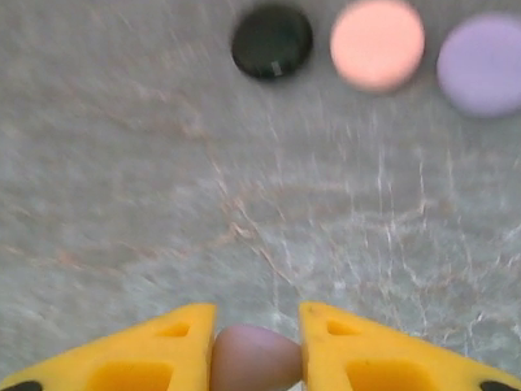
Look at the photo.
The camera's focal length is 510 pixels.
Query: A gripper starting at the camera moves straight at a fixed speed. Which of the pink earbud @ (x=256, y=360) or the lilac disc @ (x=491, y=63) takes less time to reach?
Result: the pink earbud
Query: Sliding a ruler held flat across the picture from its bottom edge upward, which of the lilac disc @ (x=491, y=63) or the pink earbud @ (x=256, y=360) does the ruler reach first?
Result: the pink earbud
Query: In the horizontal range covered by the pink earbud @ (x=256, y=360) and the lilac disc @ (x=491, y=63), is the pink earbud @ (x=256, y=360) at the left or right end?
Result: left
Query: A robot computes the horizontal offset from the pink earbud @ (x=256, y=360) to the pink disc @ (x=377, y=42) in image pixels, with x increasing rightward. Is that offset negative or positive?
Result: positive
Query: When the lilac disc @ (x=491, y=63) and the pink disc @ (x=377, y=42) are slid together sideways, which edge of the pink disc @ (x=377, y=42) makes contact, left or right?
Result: right
